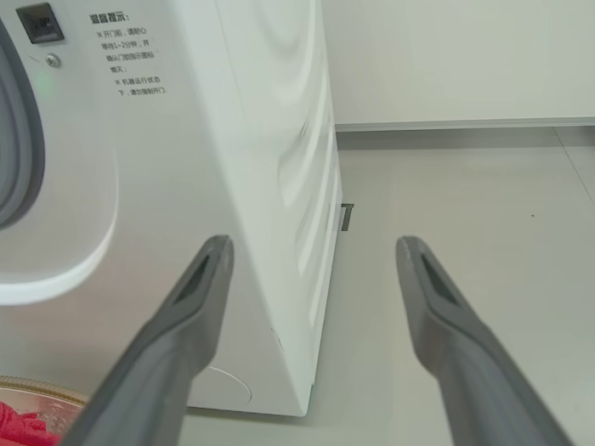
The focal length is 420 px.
The depth of pixel (104, 169) is 28.3 centimetres.
The 3D distance between pixel (104, 169) and pixel (518, 152) comes to 81.3 centimetres.
distance from pixel (421, 174) to pixel (493, 7) is roughly 31.4 centimetres
Pixel (518, 152) is at a depth of 84.0 centimetres.
Depth comparison of pixel (121, 55) and pixel (19, 323): the farther is pixel (19, 323).
A string stretched from pixel (19, 323) to pixel (310, 279) would measure 30.4 centimetres.
